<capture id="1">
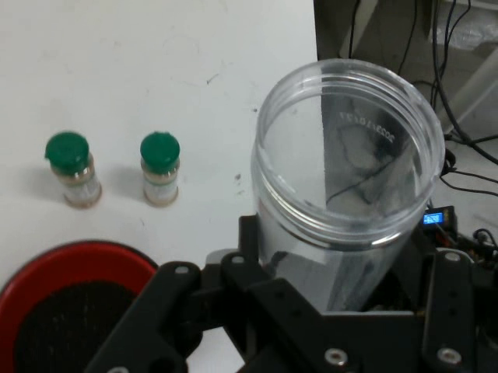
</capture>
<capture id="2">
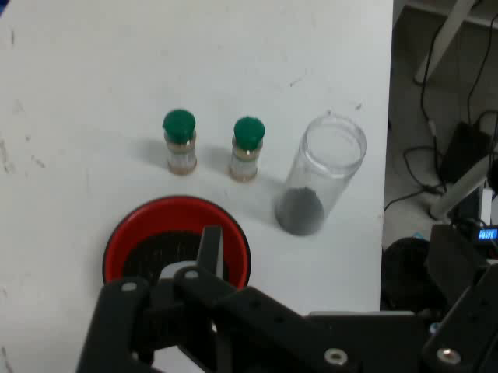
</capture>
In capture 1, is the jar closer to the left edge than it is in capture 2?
yes

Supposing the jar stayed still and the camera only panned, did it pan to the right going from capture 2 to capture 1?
yes

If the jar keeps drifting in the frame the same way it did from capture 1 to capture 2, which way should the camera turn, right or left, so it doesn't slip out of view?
right

